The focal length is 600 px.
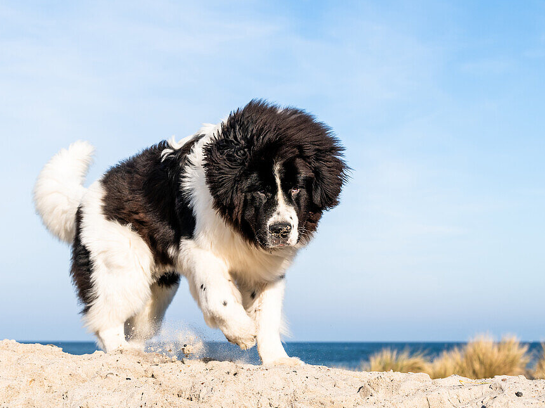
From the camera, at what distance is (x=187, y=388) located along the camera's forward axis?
3.96 m

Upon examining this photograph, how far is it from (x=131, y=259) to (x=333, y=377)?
249 centimetres

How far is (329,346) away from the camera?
60.1 m

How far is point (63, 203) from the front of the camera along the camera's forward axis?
6.46m

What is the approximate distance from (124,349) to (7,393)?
4.66 ft

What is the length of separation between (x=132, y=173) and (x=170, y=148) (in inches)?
18.7

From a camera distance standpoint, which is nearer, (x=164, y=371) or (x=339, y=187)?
(x=164, y=371)

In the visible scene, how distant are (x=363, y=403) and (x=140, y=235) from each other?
9.86 feet

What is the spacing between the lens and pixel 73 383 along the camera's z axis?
170 inches

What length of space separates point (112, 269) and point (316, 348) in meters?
3.12

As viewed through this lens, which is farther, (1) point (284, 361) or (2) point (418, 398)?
(1) point (284, 361)

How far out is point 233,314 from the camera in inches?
184

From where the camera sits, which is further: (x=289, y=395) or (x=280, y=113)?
(x=280, y=113)

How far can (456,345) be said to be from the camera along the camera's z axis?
9440mm

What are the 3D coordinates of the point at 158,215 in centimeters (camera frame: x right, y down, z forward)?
(-106, 11, 563)

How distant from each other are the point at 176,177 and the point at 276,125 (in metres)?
1.13

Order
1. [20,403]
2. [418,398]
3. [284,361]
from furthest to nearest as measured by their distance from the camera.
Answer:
1. [284,361]
2. [20,403]
3. [418,398]

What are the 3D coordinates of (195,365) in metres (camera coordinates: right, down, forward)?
(-0.58, 1.23, 4.56)

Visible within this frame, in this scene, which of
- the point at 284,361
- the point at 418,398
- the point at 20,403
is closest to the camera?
the point at 418,398

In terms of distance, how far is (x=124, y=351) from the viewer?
5545 millimetres

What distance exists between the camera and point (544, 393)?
3.46m

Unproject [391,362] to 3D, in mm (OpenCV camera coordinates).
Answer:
(1850, 2478, 9341)

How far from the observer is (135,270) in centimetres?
575
